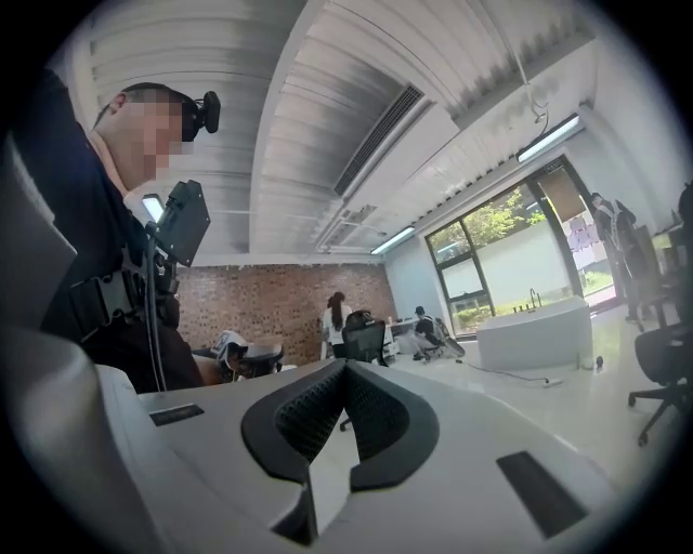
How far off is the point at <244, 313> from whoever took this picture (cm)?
446.4 centimeters

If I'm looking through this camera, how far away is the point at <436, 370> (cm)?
354.3 centimeters

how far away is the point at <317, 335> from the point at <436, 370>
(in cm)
378.4 centimeters

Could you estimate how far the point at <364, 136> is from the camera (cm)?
239.5 centimeters

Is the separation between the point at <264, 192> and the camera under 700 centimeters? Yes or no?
yes

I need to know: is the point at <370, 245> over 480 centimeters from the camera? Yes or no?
yes

